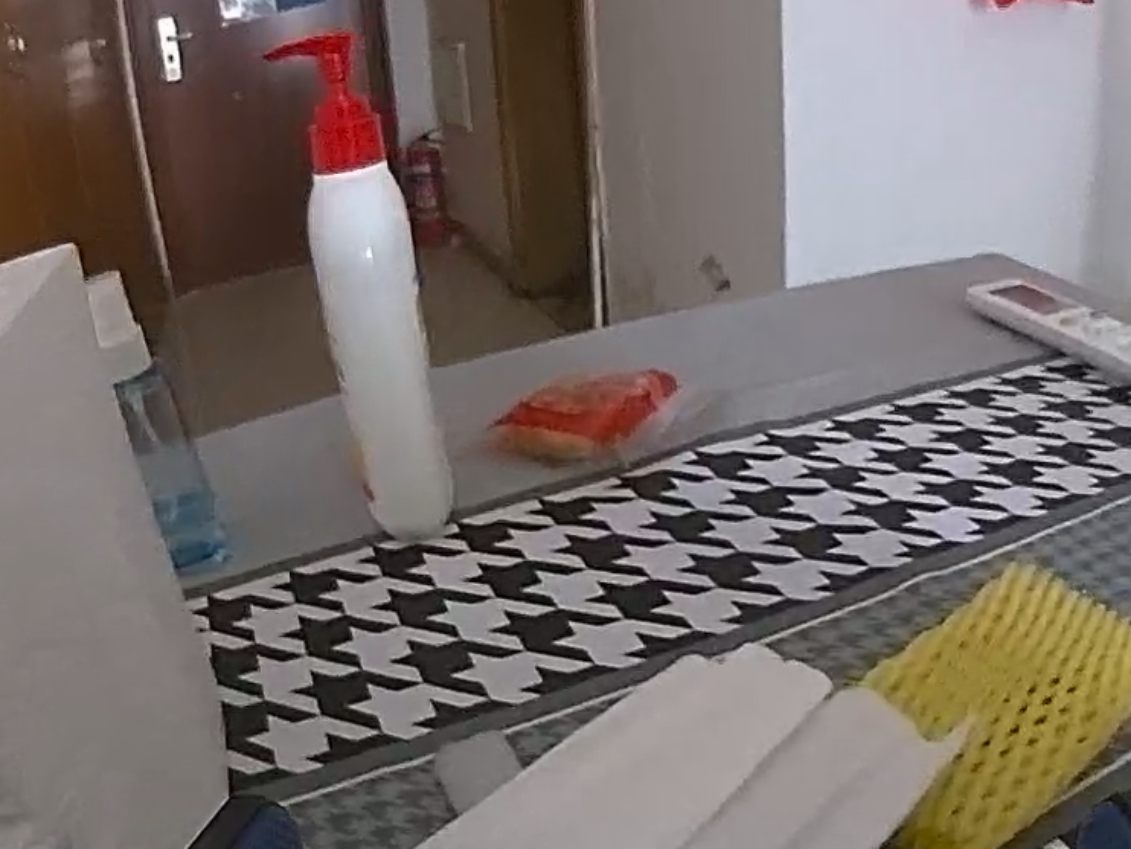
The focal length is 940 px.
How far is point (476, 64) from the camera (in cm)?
261.0
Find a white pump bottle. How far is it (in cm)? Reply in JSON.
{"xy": [377, 320], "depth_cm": 30.7}
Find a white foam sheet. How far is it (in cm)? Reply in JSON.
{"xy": [697, 823], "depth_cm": 18.6}
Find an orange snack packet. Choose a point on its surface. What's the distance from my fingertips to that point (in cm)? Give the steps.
Where the fingertips would meet: at (685, 769), depth ~ 13.1 cm
Orange snack packet: at (590, 412), depth ~ 39.0 cm
Forward = object depth - fingertip depth = 39.0 - 13.1 = 25.9 cm
Right of the fingertips ~ -4.0 cm
Down from the fingertips ~ -8.2 cm
Distance = sqrt(forward**2 + right**2 + down**2) = sqrt(25.9**2 + (-4.0)**2 + (-8.2)**2) = 27.5 cm
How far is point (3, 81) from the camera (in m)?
1.246
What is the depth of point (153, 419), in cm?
31.2
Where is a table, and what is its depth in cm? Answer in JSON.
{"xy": [804, 336], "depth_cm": 51.0}
